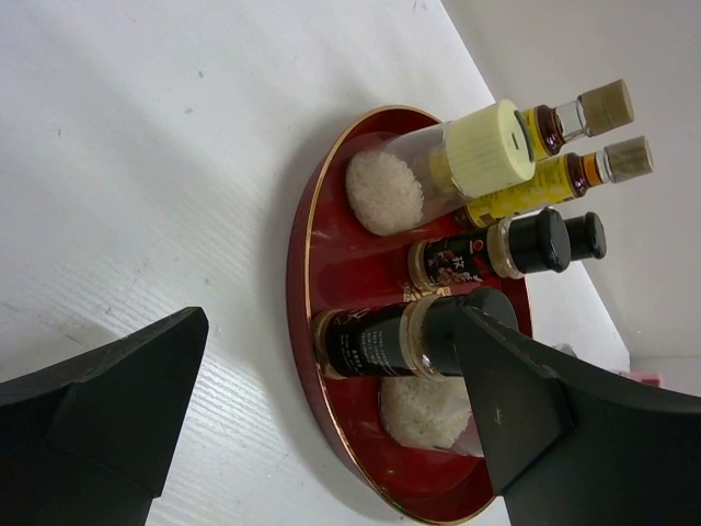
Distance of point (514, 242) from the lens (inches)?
10.6 inches
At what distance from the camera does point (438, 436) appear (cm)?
26.8 centimetres
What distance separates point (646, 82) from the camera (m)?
0.477 metres
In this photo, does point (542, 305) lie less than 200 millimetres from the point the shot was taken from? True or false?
false
